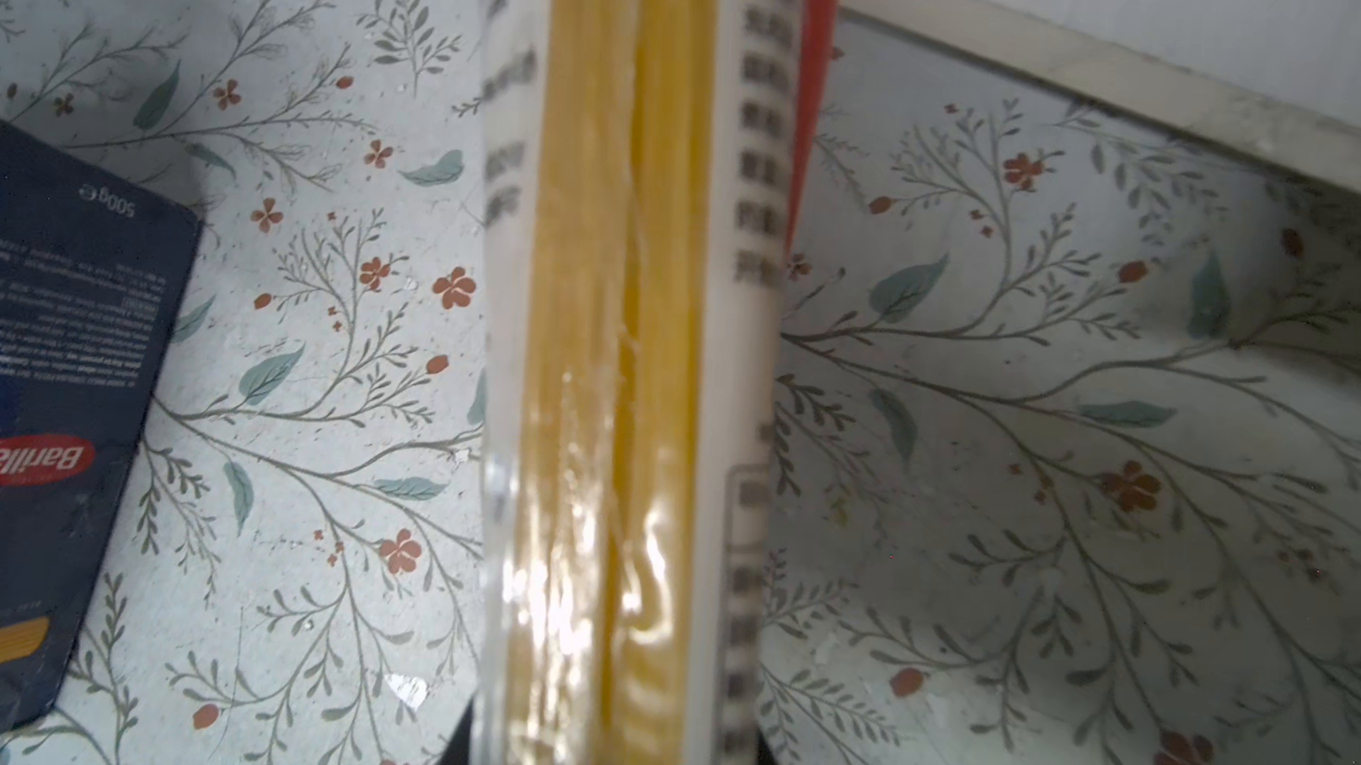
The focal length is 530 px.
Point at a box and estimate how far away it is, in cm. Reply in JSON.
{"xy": [35, 256], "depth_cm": 17.3}
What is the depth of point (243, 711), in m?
0.195
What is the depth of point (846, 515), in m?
0.181
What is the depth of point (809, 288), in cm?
19.5
